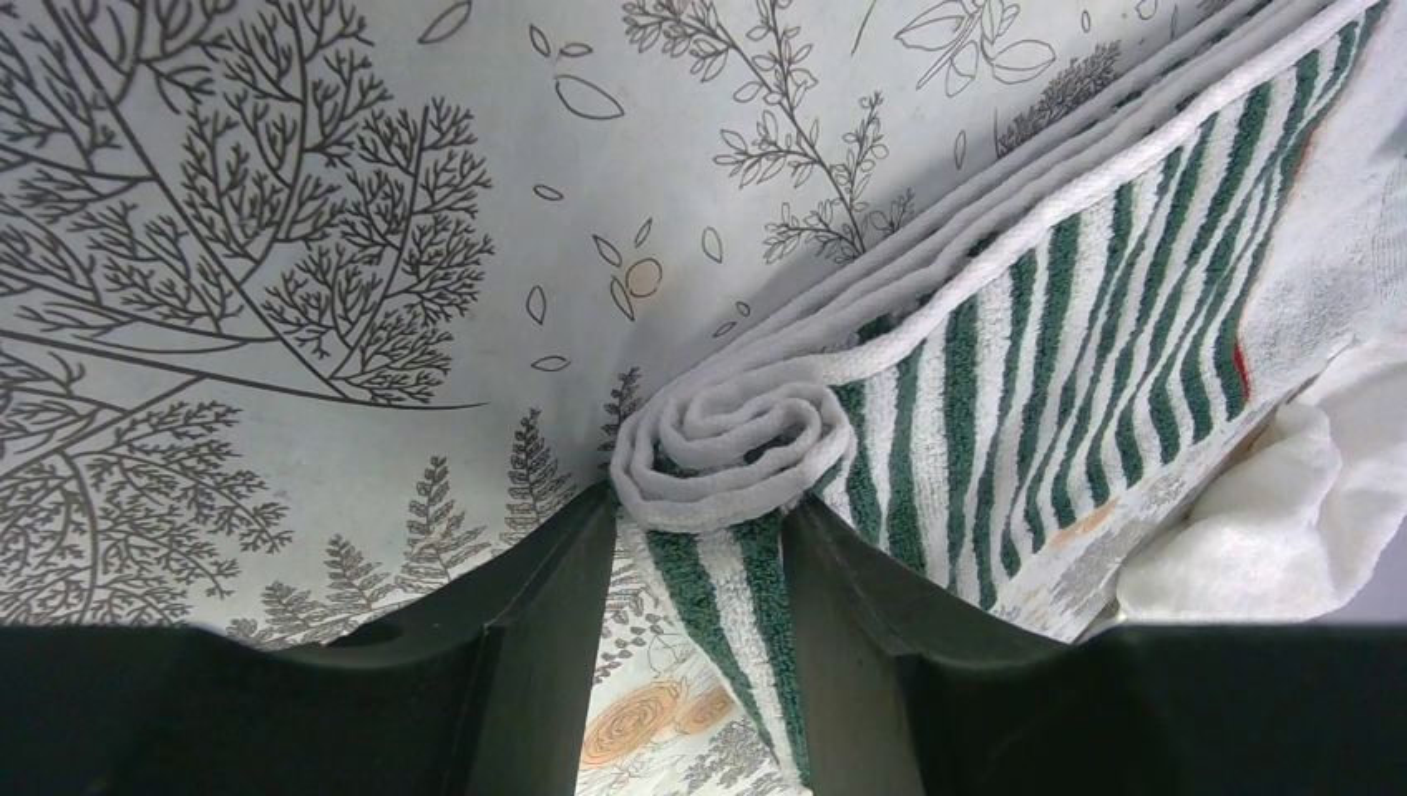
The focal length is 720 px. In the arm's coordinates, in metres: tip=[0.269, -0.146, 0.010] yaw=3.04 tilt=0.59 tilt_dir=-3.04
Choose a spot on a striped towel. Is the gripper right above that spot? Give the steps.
Striped towel: at (1004, 372)
Where the gripper would land: (694, 498)
Gap right in the picture ≈ 0.084 m
Gap up in the picture ≈ 0.003 m
Picture right, in the arm's axes = (cos(yaw), sin(yaw)) = (cos(3.04), sin(3.04)) = (-0.995, 0.101)
Picture up, in the arm's axes = (-sin(yaw), cos(yaw)) = (-0.101, -0.995)
Move = gap right × picture right + gap up × picture up = 0.084 × (-0.995, 0.101) + 0.003 × (-0.101, -0.995) = (-0.084, 0.005) m
New position = tip + move = (0.269, -0.146) + (-0.084, 0.005) = (0.185, -0.141) m
Length of the move = √((-0.084)² + 0.005²) = 0.084 m
Lined up (within 0.02 m)? 0.084 ≥ 0.02, so no
